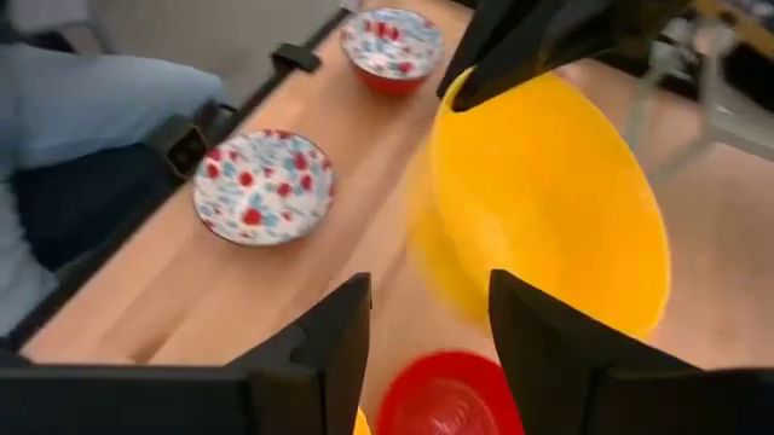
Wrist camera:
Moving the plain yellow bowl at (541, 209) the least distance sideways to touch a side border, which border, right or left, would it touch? right
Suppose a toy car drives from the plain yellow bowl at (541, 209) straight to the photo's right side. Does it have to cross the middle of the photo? no
